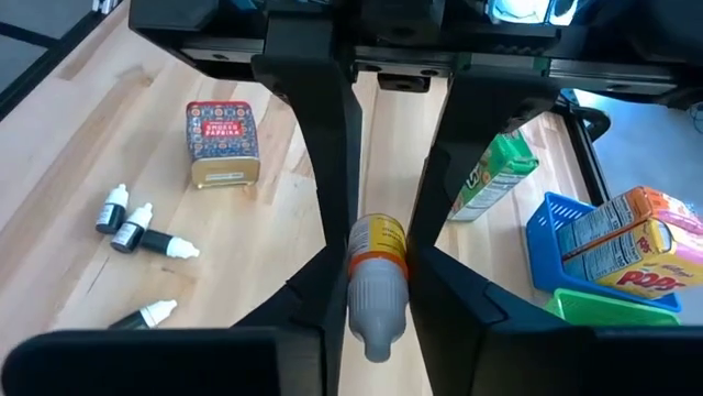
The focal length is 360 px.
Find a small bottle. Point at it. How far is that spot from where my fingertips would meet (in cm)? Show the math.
Where the fingertips would meet: at (384, 256), depth ≈ 10.9 cm
Small bottle: at (111, 218), depth ≈ 31.2 cm
Ahead = object depth - fingertip depth = 31.2 - 10.9 = 20.3 cm
Right of the fingertips ≈ -22.0 cm
Down from the fingertips ≈ 0.1 cm
Total distance = sqrt(ahead^2 + right^2 + down^2) = sqrt(20.3^2 + (-22.0)^2 + 0.1^2) = 29.9 cm
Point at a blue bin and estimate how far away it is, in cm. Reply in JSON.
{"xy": [560, 209], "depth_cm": 44.1}
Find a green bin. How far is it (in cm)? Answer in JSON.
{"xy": [587, 309], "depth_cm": 37.5}
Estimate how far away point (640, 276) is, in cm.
36.1
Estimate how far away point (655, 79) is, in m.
0.103
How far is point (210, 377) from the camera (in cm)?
3.6
